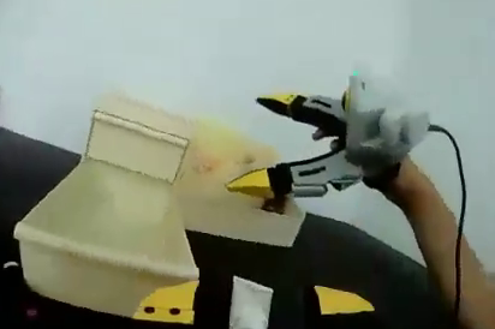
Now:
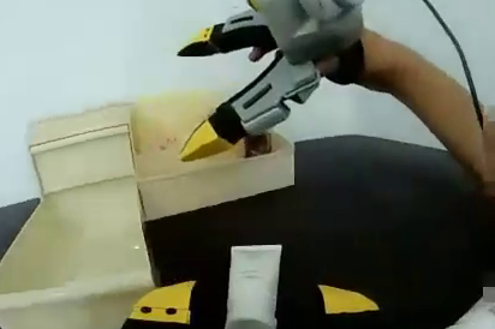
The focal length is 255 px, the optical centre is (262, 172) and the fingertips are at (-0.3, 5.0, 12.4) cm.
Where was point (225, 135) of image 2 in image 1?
[275, 187]
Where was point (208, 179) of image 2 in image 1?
[225, 213]
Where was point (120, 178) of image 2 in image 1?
[158, 179]
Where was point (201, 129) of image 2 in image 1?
[257, 173]
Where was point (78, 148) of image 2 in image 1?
[137, 136]
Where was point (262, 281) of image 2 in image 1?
[261, 306]
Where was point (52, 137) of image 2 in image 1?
[119, 114]
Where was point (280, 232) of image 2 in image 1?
[272, 279]
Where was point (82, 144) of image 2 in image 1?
[142, 136]
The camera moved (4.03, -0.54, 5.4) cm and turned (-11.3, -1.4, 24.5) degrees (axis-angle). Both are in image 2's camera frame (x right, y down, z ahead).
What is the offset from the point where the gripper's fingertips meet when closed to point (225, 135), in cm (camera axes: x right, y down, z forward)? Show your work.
Same point in image 1: (275, 187)
Lens distortion: small
Without the rotation = (275, 187) rotated by (11.3, 1.4, -24.5) degrees = (276, 130)
Disparity in x = 276 − 225 = 51 px
Pixels from centre = 276 − 262 = 14 px
Depth = (focal length × move right − pixels from centre × move ahead) ÷ disparity = (255 × 4.03 − 14 × 5.4) ÷ 51 = (1027.65 − 75.6) ÷ 51 = 952.05 ÷ 51 = 18.7 cm
Right of the camera = (x − centre x) × depth ÷ focal length = (225 − 262) × 18.7 ÷ 255 = -2.7 cm
Down from the camera = (y − centre y) × depth ÷ focal length = (135 − 172) × 18.7 ÷ 255 = -2.7 cm
Offset = (right, down, depth) − fingertips = (-2.7, -2.7, 18.7) − (-0.3, 5.0, 12.4) = (-2.4, -7.7, 6.3) cm
Is that point where the fingertips would close? no
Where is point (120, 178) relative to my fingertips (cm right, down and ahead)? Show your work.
Same point in image 1: (158, 179)
Lens distortion: too large to triangulate
Depth by eye ≈ 26.3 cm
Right of the camera ≈ -16.4 cm
Down from the camera ≈ 0.7 cm
Offset = (right, down, depth) − fingertips = (-16.4, 0.7, 26.3) − (-0.3, 5.0, 12.4) = (-16.1, -4.3, 13.9) cm
Is that point where the fingertips would close? no
